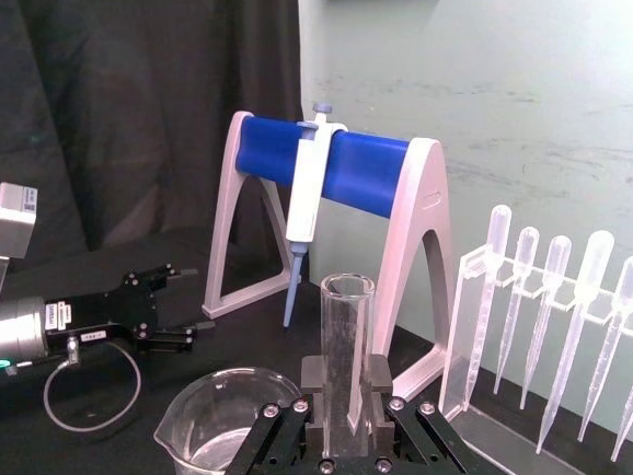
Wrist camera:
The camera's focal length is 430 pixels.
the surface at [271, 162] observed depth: 508 mm
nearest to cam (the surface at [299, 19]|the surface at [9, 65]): the surface at [9, 65]
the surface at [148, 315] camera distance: 422 mm
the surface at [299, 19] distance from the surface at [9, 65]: 543 mm
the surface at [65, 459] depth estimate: 397 mm
